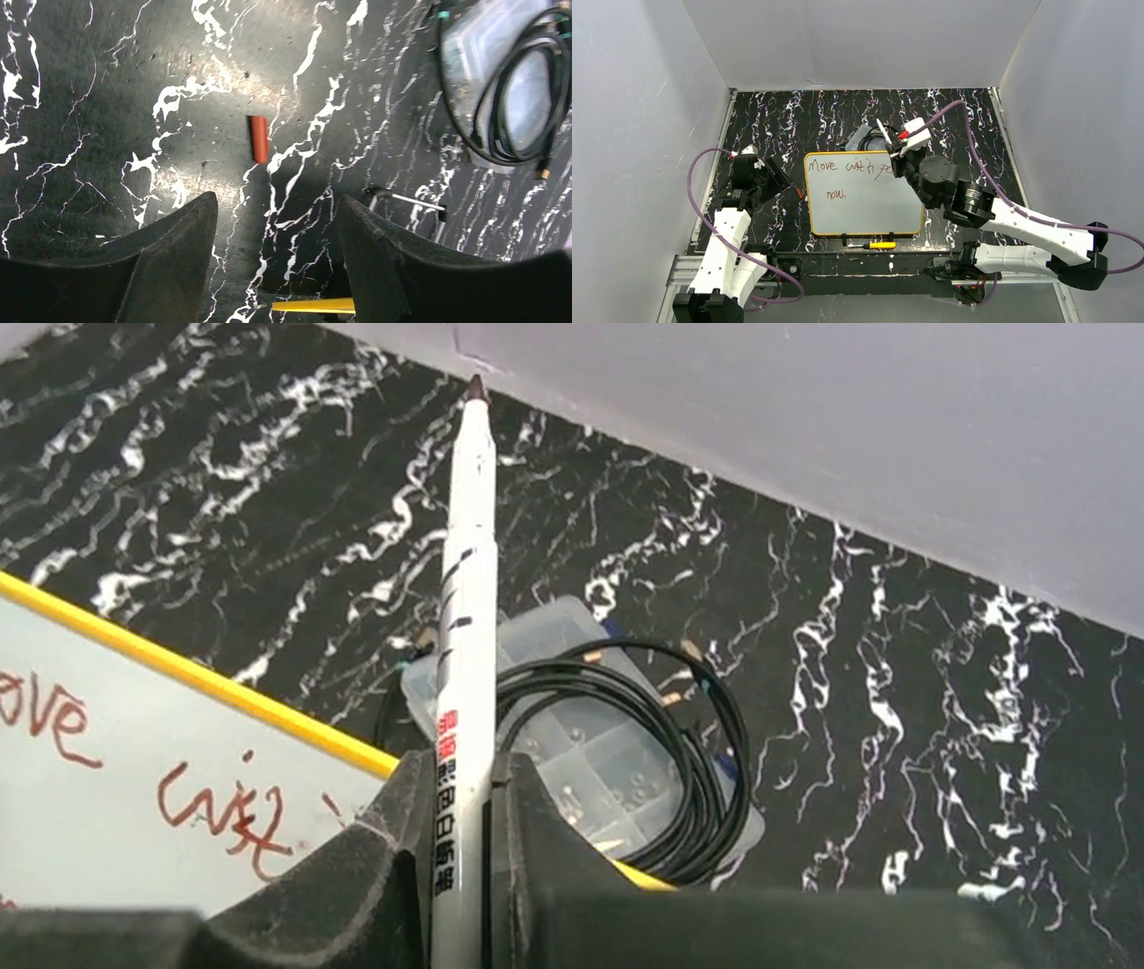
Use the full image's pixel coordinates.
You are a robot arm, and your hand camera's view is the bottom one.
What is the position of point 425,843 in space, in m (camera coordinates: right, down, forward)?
(-0.017, 0.023, 0.095)

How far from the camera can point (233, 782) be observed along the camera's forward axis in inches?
10.18

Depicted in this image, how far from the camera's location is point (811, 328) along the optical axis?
24.62 inches

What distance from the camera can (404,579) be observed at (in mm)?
604

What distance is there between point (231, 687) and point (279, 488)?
429 millimetres

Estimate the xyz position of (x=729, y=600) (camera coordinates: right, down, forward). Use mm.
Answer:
(117, -34, 637)

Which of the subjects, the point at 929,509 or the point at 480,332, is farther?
the point at 480,332

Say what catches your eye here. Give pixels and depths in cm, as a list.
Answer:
- whiteboard (45,818): 28.1 cm
- white marker (467,587): 14.2 cm

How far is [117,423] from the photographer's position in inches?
25.95

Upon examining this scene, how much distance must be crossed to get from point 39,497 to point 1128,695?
82.9 centimetres

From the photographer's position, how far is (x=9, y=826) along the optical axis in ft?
0.938

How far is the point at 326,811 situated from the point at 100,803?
0.090 metres

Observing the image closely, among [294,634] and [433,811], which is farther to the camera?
[294,634]

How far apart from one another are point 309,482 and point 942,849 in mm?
526

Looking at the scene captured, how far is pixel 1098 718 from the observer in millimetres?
620

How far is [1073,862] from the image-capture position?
1.784ft

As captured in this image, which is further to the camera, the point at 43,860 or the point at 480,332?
the point at 480,332

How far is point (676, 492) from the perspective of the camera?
701mm
